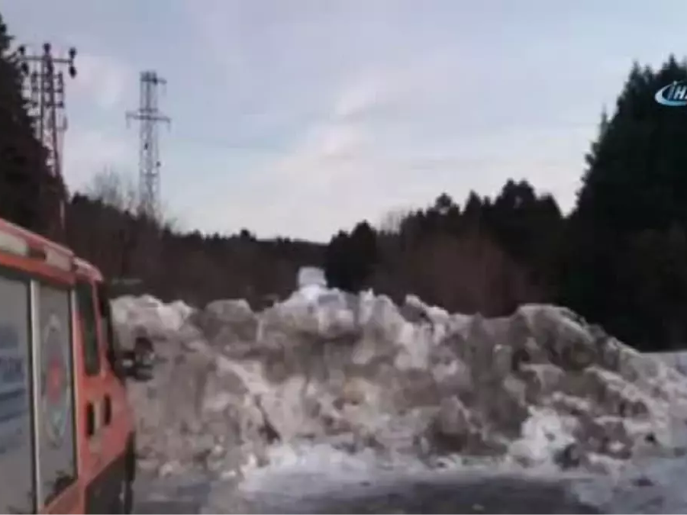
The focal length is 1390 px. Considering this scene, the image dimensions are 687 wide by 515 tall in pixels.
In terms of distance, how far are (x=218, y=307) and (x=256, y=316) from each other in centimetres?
70

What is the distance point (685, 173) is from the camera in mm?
49252

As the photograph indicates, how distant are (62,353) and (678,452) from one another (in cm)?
1480

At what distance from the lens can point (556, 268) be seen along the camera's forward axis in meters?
49.7

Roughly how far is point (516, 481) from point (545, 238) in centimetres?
3732

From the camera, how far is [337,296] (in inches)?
1009

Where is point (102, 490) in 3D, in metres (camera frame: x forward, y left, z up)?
(8.27, 1.44, -1.39)

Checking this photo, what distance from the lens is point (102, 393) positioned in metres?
8.46

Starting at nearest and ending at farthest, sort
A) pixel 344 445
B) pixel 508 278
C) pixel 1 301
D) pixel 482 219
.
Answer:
pixel 1 301 < pixel 344 445 < pixel 508 278 < pixel 482 219

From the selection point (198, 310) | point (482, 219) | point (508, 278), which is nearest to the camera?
point (198, 310)

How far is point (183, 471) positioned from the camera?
1868 centimetres

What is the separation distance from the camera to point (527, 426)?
20.6 m

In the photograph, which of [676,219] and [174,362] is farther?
[676,219]

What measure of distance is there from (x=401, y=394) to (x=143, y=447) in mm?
4676

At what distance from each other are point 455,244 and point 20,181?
15.2 metres

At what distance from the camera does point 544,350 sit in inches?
920

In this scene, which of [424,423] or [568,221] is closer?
[424,423]

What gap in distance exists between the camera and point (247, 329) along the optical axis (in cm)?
2411

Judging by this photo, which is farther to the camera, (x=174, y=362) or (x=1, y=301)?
(x=174, y=362)

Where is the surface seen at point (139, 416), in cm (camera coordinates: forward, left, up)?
(2062, 305, -238)

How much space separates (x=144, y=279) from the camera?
45.5 m

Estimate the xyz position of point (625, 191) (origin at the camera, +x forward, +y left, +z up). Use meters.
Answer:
(49.28, -9.99, 2.33)

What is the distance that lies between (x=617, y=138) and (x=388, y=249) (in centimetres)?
1244
